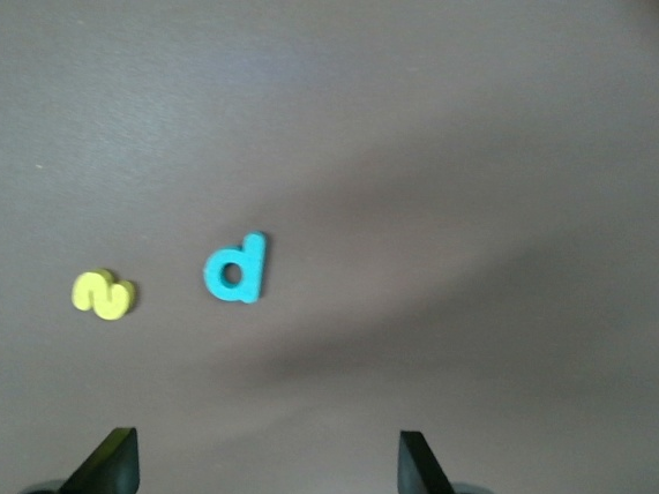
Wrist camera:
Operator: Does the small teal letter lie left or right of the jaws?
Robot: Looks like left.
